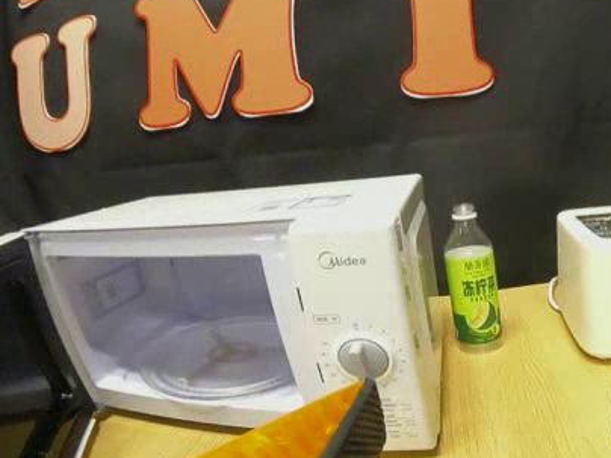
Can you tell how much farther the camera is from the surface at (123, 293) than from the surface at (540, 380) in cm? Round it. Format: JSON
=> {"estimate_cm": 19}
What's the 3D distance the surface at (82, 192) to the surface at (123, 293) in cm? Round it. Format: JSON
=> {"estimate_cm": 44}
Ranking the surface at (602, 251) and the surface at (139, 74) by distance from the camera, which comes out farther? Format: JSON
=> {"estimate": "surface at (139, 74)"}
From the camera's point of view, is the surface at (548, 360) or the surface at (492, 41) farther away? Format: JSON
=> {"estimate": "surface at (492, 41)"}
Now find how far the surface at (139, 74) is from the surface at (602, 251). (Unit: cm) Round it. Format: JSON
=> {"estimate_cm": 91}
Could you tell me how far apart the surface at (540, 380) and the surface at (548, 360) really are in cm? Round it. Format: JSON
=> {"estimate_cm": 5}
